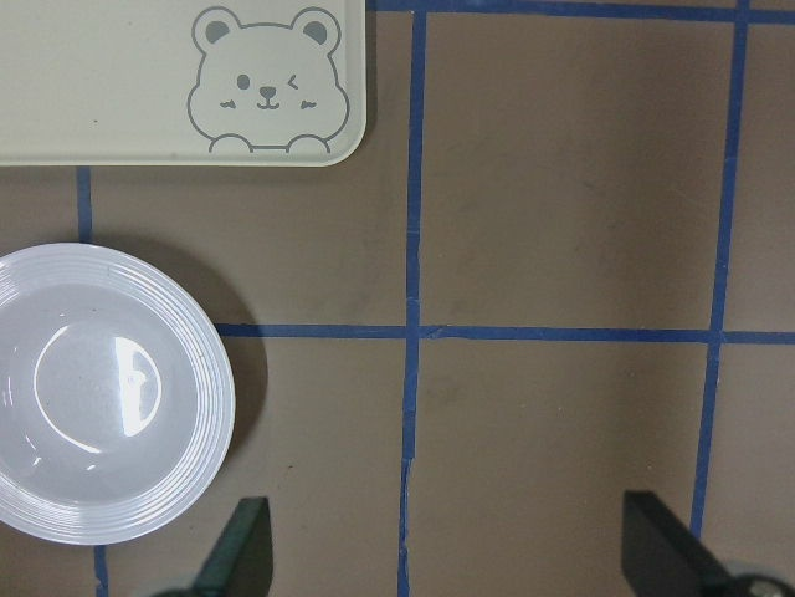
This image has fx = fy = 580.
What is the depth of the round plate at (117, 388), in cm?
44.0
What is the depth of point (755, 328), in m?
0.454
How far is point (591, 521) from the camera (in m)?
0.474
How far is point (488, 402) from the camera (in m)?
0.457
